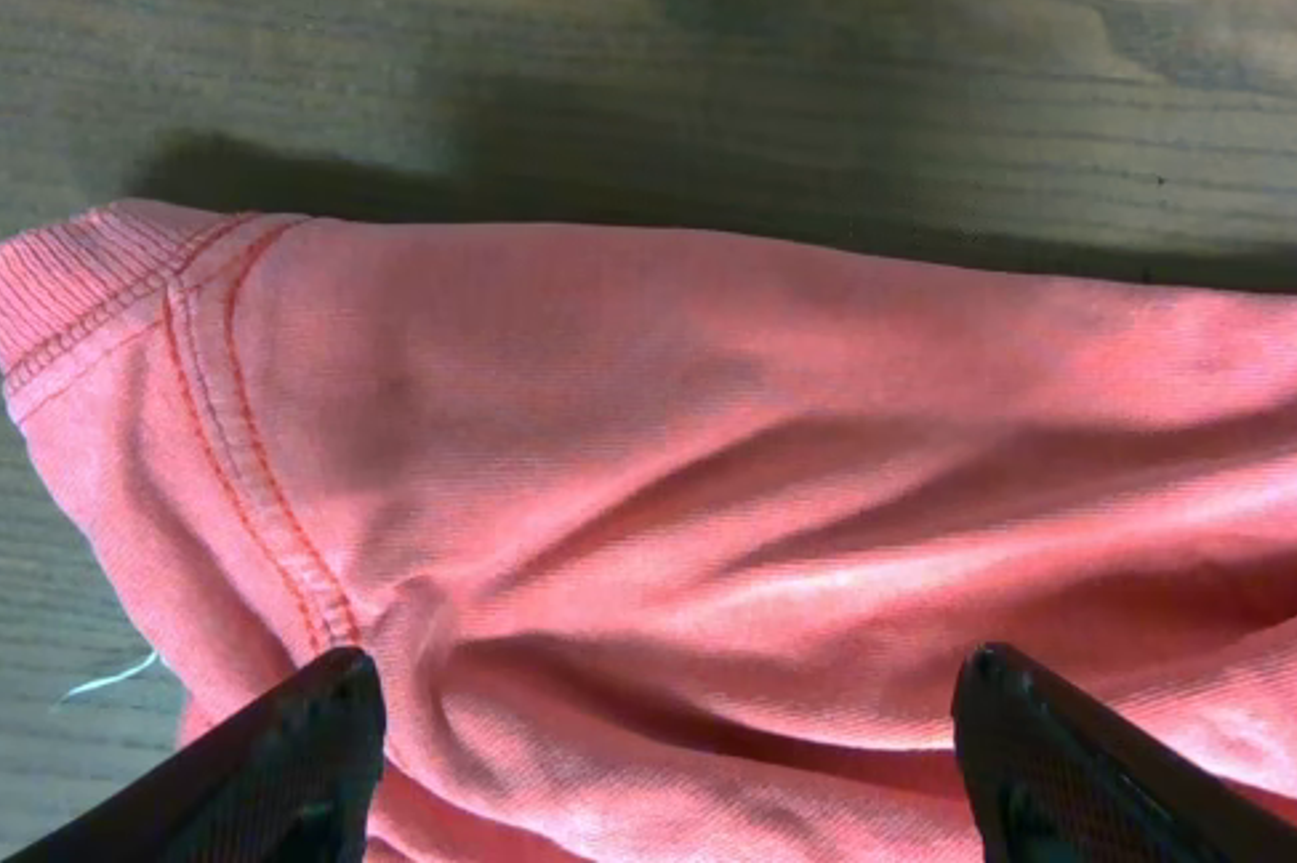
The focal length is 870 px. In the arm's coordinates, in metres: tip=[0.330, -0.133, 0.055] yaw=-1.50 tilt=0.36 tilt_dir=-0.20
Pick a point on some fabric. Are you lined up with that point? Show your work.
Fabric: at (669, 475)
Spot straight below the gripper: (636, 553)
Gap right in the image ~ 0.005 m
Gap up in the image ~ 0.013 m
Image right, in the arm's axes = (cos(yaw), sin(yaw)) = (cos(-1.50), sin(-1.50)) = (0.071, -0.997)
Image up, in the arm's axes = (-sin(yaw), cos(yaw)) = (0.997, 0.071)
Move = gap right * image right + gap up * image up = 0.005 * (0.071, -0.997) + 0.013 * (0.997, 0.071) = (0.013, -0.004) m
Goal = tip + move = (0.330, -0.133) + (0.013, -0.004) = (0.343, -0.137) m
Distance to move = sqrt(0.013**2 + (-0.004)**2) = 0.014 m
Lined up (within 0.02 m)? 0.014 < 0.02, so yes
